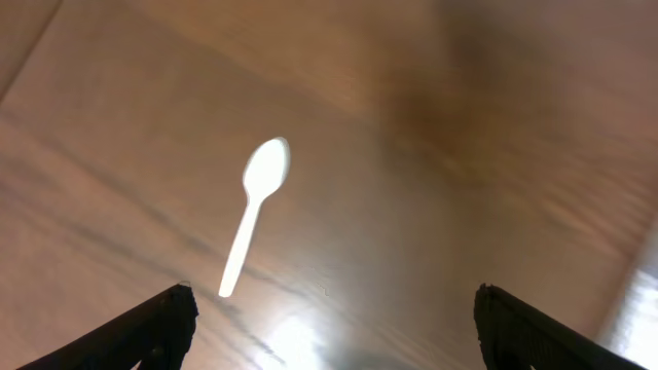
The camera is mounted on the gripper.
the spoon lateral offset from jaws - Left: 70 mm.
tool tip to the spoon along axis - 253 mm.
